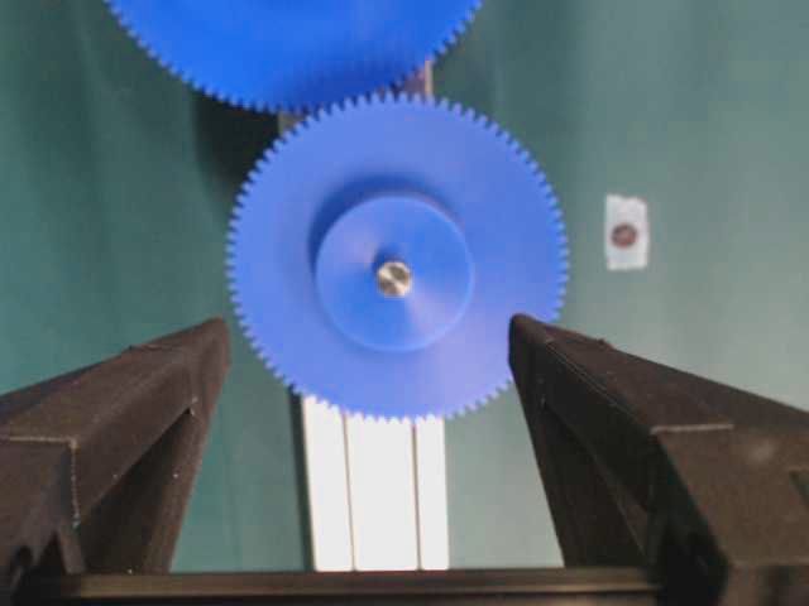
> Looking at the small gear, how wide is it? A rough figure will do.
13 centimetres
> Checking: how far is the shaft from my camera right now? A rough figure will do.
28 centimetres
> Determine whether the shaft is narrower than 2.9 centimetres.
yes
